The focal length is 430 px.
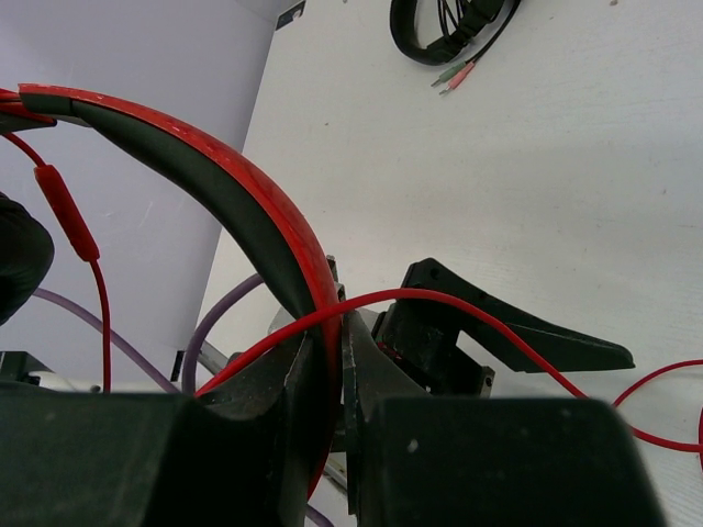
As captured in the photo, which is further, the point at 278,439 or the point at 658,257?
the point at 658,257

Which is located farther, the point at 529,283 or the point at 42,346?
the point at 42,346

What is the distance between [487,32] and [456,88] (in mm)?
64

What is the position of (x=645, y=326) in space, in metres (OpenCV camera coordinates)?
(0.205, 0.040, 0.298)

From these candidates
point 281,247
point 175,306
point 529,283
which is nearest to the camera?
point 281,247

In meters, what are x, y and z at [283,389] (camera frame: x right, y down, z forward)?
(-0.013, 0.023, 0.081)

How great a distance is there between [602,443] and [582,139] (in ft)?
1.28

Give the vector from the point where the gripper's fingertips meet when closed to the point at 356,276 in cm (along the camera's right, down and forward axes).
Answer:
(1.2, -0.9, 39.5)

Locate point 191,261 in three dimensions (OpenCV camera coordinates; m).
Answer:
(-0.340, -0.017, 0.912)

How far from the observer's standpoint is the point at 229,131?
3.008ft

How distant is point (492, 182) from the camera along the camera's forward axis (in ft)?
1.37

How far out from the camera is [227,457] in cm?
4.7

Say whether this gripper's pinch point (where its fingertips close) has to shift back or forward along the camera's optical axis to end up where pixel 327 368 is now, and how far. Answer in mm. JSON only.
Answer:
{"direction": "back", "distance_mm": 33}

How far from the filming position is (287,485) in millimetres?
74

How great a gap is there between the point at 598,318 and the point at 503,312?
12.5cm

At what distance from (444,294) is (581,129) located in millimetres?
241

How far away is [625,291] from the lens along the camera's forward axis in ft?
1.02

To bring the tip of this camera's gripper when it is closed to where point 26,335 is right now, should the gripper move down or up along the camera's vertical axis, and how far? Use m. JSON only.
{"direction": "down", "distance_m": 0.100}

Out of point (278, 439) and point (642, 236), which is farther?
point (642, 236)

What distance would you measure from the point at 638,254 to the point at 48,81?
883 mm

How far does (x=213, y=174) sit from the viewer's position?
11.1 cm

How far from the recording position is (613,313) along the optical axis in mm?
315

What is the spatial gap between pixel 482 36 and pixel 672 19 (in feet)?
0.60

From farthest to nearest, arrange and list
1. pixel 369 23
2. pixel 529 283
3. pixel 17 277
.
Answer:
1. pixel 369 23
2. pixel 529 283
3. pixel 17 277

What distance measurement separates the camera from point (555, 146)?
0.38 metres

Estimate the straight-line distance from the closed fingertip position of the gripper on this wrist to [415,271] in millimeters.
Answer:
118

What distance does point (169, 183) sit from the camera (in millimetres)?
860
